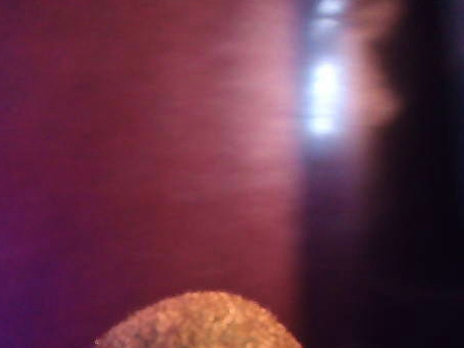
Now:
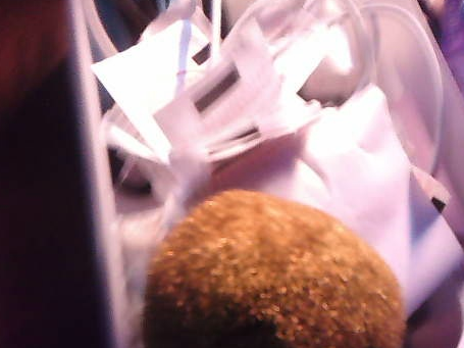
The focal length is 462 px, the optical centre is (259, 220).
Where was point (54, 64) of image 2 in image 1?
out of view
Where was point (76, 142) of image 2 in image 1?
out of view
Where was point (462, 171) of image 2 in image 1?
out of view
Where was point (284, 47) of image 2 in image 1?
out of view
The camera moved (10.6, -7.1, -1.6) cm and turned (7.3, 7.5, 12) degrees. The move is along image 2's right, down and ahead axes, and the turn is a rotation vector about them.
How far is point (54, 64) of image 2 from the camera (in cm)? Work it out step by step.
Same point in image 1: out of view, so can't triangulate
Depth ~ 24.3 cm
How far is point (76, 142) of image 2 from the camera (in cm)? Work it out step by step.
Same point in image 1: out of view, so can't triangulate
Depth ~ 22.8 cm
